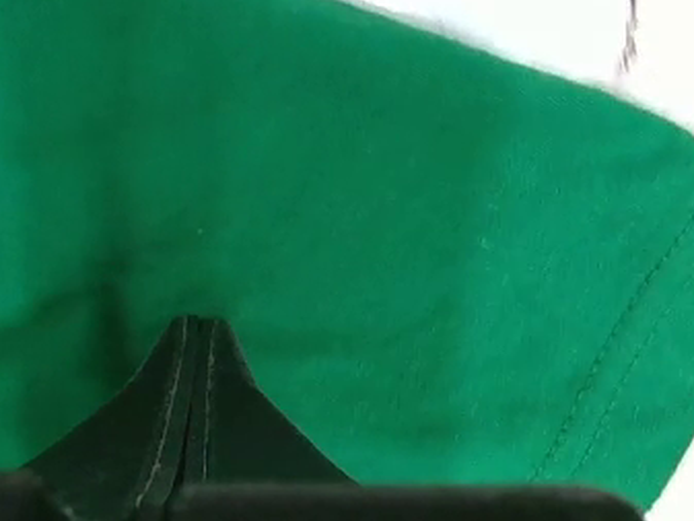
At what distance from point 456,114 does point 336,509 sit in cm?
11.2

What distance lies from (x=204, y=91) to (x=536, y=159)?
59 millimetres

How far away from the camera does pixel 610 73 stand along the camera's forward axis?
14.4cm

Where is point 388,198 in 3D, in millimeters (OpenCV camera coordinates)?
(7, -11, 142)

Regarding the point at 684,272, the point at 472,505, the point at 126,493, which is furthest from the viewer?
the point at 684,272

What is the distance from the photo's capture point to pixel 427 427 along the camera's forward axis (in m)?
0.163

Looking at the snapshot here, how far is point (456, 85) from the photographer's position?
0.447 feet

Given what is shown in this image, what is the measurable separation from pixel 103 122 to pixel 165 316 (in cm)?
3.6

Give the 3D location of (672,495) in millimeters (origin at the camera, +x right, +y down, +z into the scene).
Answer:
(74, 54, 197)

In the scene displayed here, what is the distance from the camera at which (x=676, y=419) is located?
181 mm

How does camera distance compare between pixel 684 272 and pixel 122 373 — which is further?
pixel 684 272

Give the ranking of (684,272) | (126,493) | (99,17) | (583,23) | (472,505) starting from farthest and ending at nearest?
(684,272), (583,23), (99,17), (126,493), (472,505)

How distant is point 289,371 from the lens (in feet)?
0.495

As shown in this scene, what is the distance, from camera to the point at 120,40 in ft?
0.394

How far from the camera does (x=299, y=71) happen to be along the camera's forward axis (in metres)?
0.129

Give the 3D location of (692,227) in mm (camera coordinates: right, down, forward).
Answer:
(64, -6, 160)

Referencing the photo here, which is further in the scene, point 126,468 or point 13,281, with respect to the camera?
point 13,281

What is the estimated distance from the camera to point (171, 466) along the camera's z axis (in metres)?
0.081

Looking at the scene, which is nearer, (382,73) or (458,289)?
(382,73)

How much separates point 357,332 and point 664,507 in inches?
3.78

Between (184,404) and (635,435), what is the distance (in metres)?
0.114

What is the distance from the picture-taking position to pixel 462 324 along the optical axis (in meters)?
0.156
